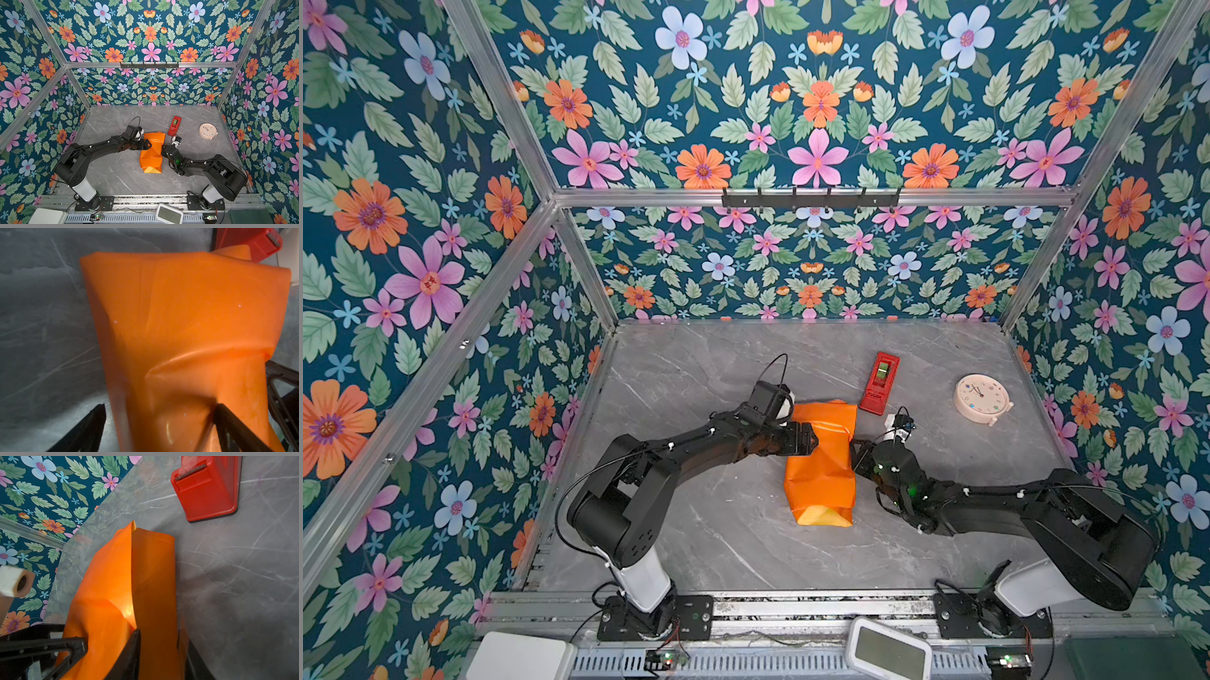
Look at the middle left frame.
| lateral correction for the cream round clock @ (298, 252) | right |
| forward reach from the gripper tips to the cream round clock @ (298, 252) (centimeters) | 26.4 |
